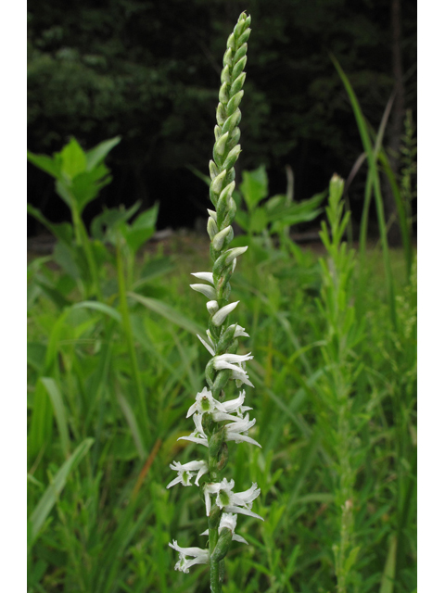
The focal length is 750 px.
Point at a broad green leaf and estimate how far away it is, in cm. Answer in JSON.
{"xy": [56, 489], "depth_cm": 32.3}
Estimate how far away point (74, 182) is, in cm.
49.4
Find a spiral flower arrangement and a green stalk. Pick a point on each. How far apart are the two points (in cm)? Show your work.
Spiral flower arrangement: at (222, 341), depth ≈ 16.3 cm
Green stalk: at (129, 335), depth ≈ 35.9 cm
Difference across the image ≈ 4.6 cm
Depth difference = 35.9 - 16.3 = 19.6 cm
Straight-line distance = √(difference across the image² + depth difference²) = √(4.6² + 19.6²) = 20.1 cm
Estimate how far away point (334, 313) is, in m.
0.285
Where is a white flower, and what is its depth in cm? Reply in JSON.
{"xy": [231, 498], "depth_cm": 16.3}
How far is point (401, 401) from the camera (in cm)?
34.0
